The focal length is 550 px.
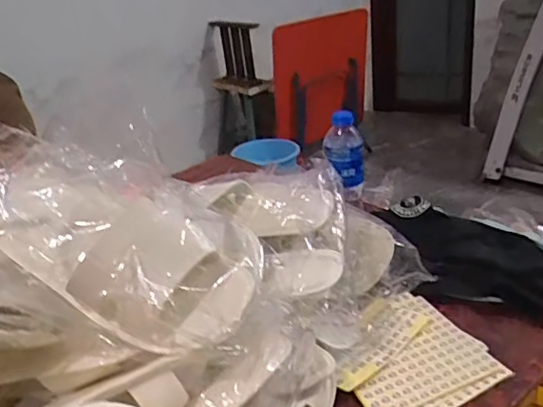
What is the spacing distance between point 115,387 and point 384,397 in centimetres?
31.5

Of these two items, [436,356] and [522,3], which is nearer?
[436,356]

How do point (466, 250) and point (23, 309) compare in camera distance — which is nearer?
point (23, 309)

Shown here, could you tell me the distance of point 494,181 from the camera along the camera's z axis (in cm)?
266.7

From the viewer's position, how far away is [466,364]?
0.65 metres

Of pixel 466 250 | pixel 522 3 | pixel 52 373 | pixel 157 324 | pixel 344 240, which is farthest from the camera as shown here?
pixel 522 3

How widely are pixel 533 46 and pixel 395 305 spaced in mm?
1896

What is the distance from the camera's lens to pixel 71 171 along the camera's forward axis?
0.61m

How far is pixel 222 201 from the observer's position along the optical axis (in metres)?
0.74

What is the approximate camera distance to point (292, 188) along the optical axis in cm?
74.2

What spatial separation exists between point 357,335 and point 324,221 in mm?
161

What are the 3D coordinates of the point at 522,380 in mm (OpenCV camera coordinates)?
(290, 205, 631)

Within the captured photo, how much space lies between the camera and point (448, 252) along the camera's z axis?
80.1cm

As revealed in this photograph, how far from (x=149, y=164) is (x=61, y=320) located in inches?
12.52

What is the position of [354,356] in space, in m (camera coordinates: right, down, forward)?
(0.101, 0.186, 0.666)

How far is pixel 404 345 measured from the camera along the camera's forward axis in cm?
68.1

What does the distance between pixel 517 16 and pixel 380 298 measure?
7.294 ft

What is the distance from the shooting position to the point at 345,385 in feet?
2.04

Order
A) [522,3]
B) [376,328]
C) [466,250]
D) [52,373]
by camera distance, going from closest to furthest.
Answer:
[52,373], [376,328], [466,250], [522,3]

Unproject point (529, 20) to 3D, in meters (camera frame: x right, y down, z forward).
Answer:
(1.144, -0.811, 2.423)

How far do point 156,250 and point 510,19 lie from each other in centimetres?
250.7

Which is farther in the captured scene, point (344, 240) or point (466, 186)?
point (466, 186)

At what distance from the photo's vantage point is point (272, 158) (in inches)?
101.70
